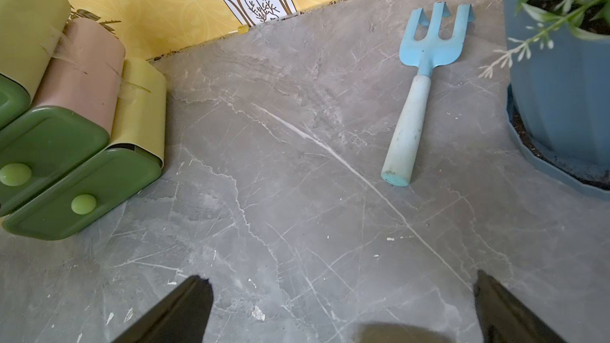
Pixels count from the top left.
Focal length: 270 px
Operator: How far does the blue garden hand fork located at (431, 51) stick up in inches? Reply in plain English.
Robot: As it sits, the blue garden hand fork located at (431, 51) is 1.2 in tall.
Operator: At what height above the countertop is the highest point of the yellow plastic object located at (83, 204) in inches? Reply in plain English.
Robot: Measured up from the countertop, the highest point of the yellow plastic object located at (83, 204) is at 2.1 in.
